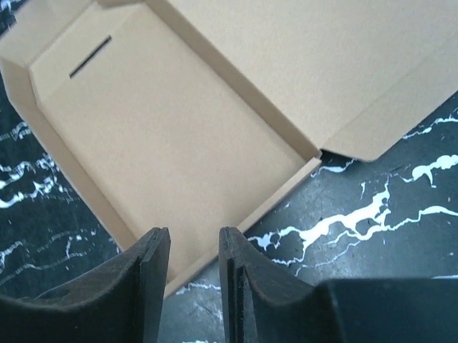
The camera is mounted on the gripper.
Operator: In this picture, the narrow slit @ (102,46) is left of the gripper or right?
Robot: Relative to the end effector, the narrow slit @ (102,46) falls on the left.
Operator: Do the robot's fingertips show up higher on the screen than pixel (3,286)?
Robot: Yes.
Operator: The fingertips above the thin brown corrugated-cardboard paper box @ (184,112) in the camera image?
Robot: No.
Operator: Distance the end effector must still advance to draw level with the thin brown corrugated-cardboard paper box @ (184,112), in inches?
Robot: Moving straight along its axis, the tool tip reaches the level of the thin brown corrugated-cardboard paper box @ (184,112) after 5 in.
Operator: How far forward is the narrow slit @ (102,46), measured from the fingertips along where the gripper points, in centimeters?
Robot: Along the gripper's pointing direction, the narrow slit @ (102,46) lies ahead of the fingertips by 19 cm.
